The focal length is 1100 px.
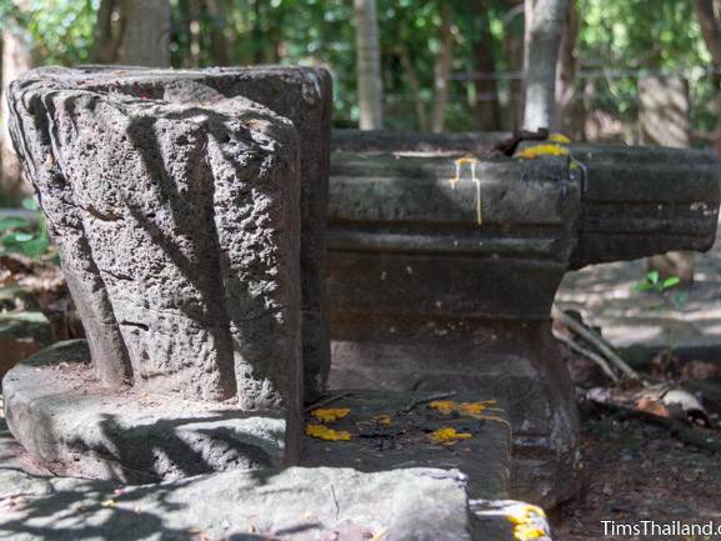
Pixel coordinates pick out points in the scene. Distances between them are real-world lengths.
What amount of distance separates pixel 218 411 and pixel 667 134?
17.5 feet

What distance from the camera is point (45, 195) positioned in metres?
2.50

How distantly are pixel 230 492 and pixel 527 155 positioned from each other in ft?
6.14

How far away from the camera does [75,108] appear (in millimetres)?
2310

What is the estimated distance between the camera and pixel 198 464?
88.1 inches

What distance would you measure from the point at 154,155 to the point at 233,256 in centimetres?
26

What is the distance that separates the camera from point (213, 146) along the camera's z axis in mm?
2229

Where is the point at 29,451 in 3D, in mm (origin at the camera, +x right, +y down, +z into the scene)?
(-757, 414, 2505)

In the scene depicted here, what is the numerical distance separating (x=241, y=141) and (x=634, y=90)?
13.6 m

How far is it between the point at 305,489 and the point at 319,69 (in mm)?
1035

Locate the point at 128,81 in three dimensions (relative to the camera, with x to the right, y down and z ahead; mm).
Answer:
(-524, -425, 2471)

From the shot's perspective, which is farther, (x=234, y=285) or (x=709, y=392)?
(x=709, y=392)

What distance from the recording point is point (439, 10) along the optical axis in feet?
38.1

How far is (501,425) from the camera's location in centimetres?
276

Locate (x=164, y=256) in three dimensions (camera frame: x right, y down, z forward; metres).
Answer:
(-0.42, -0.03, 2.34)

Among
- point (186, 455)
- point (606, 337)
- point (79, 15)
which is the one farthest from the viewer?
point (79, 15)

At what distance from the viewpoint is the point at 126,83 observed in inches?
97.2

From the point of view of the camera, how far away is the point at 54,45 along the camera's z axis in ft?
31.2

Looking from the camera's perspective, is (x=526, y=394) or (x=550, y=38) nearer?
(x=526, y=394)

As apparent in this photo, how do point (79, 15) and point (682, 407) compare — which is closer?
point (682, 407)

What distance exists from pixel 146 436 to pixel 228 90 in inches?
31.6

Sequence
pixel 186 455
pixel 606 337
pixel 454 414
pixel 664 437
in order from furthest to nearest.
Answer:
pixel 606 337 > pixel 664 437 > pixel 454 414 > pixel 186 455

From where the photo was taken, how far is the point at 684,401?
4630mm
